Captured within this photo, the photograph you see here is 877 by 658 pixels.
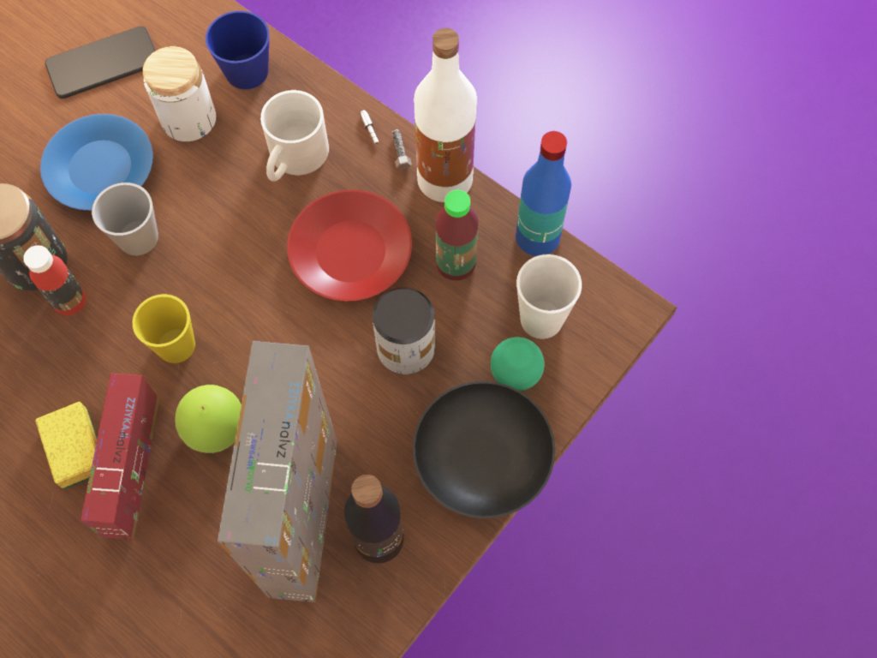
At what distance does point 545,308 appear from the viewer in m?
1.414

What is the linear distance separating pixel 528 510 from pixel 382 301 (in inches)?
36.82

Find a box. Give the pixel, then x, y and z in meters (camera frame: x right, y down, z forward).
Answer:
(121,457), at (-0.365, 0.148, 1.252)

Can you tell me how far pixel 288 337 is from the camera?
140.4 centimetres

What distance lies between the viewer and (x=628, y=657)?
6.600ft

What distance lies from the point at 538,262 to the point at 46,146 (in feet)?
2.298

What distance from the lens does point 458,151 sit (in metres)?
1.370

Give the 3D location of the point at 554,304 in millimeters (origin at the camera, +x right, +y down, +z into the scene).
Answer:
(151, -32, 1414)

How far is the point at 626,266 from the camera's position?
7.626ft

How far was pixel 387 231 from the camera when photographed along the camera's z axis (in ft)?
4.771

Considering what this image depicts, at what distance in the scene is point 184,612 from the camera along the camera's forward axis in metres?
1.270

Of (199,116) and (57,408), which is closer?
(57,408)

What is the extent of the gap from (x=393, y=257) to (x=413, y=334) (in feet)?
0.604

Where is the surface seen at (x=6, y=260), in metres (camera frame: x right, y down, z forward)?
(-0.533, -0.084, 1.345)

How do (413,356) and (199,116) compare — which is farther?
(199,116)

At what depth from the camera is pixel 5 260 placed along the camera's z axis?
134.5cm

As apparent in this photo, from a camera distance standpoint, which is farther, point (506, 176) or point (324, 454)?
point (506, 176)

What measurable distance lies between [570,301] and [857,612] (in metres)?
1.086
